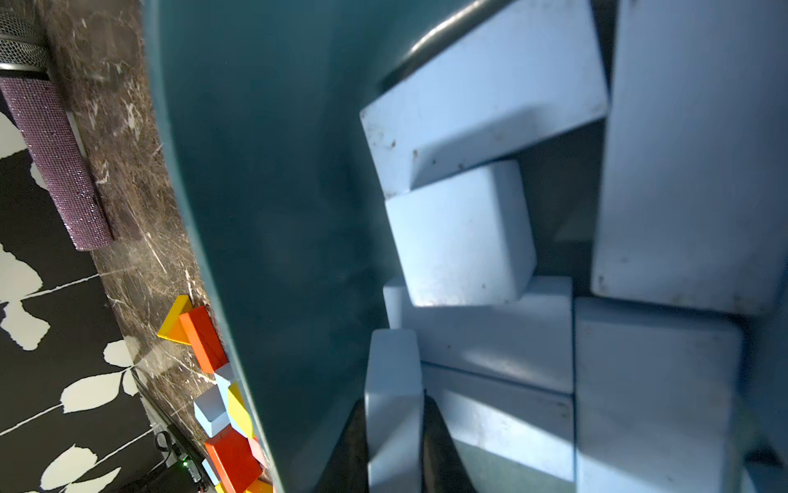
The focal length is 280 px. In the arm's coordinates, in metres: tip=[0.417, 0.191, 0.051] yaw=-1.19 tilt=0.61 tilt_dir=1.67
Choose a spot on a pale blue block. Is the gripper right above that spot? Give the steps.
Pale blue block: at (510, 341)
Spot straight below the gripper: (416, 379)
Error right in the picture ≈ 0.032 m
Error up in the picture ≈ 0.028 m
Picture right, in the arm's axes = (cos(yaw), sin(yaw)) = (cos(-1.19), sin(-1.19)) = (0.372, -0.928)
Picture up, in the arm's axes = (-sin(yaw), cos(yaw)) = (0.928, 0.372)
Move = error right × picture right + error up × picture up = 0.032 × (0.372, -0.928) + 0.028 × (0.928, 0.372) = (0.038, -0.019) m
Target = tip + move = (0.417, 0.191) + (0.038, -0.019) = (0.455, 0.172) m
Length of the move = √(0.038² + (-0.019)²) = 0.042 m
Lined up (within 0.02 m)? 0.042 ≥ 0.02, so no
